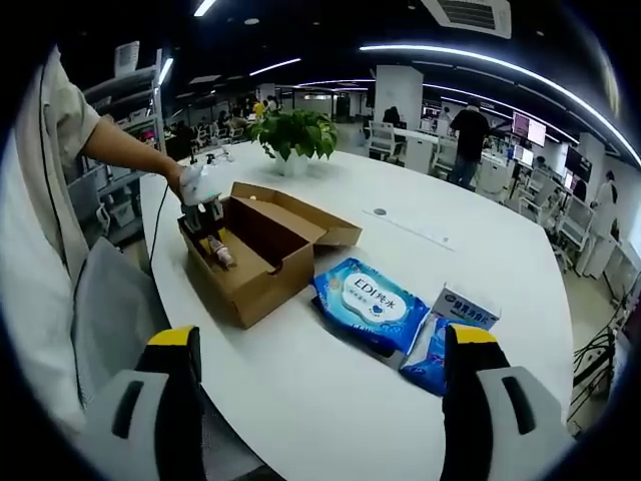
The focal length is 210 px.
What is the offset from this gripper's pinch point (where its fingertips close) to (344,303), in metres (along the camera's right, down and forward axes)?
(0.022, 0.044, 0.176)

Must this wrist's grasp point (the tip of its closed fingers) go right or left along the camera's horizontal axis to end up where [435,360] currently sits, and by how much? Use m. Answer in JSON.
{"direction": "right", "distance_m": 0.135}

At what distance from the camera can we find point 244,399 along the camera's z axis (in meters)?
0.20

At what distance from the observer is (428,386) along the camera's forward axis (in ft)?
0.67

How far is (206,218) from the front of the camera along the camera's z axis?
410mm

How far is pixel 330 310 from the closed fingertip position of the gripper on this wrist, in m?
0.18

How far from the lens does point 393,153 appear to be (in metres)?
3.09

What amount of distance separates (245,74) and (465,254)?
7083mm

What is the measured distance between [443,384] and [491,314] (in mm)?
133

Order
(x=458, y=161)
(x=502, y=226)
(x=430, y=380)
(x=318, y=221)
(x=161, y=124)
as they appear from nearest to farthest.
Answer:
1. (x=430, y=380)
2. (x=318, y=221)
3. (x=502, y=226)
4. (x=161, y=124)
5. (x=458, y=161)

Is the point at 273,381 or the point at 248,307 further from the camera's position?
the point at 248,307

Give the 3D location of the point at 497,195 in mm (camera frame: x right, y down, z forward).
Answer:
(2437, -568, 2132)

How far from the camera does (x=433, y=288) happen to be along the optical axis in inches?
14.45

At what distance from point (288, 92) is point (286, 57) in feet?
4.43

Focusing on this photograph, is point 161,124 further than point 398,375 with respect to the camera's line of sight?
Yes

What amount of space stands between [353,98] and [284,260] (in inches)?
252.17

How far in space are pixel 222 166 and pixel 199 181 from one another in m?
0.90

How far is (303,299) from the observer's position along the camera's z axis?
352mm

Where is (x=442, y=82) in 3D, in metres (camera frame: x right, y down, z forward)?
(3.240, -4.145, 3.825)

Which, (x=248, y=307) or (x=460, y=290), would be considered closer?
(x=248, y=307)

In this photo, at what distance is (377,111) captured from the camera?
15.875ft

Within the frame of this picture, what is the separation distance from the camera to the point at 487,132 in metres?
1.79

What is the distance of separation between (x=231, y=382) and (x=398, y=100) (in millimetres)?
5967

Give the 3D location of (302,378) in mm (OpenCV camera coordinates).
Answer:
(-25, 189, 235)

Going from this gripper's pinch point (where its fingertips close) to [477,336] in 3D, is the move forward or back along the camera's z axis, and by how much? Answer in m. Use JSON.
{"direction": "back", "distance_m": 0.052}

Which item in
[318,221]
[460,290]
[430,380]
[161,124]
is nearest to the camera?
[430,380]

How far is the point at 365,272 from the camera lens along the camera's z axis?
14.06 inches
